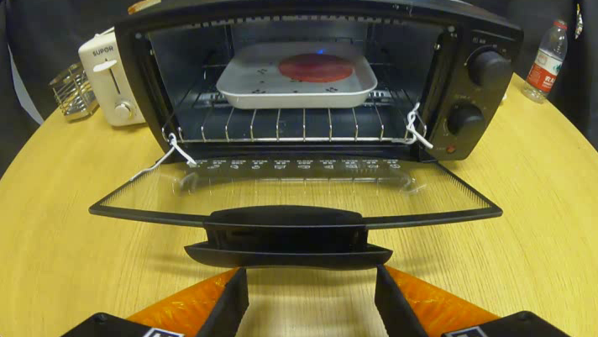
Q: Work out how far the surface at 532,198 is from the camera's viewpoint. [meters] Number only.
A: 0.216
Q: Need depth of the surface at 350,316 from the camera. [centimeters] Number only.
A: 15.1
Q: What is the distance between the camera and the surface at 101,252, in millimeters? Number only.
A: 174
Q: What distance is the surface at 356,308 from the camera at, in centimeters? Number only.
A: 15.5
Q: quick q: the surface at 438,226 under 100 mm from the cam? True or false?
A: False.
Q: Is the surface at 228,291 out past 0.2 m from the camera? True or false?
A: False.
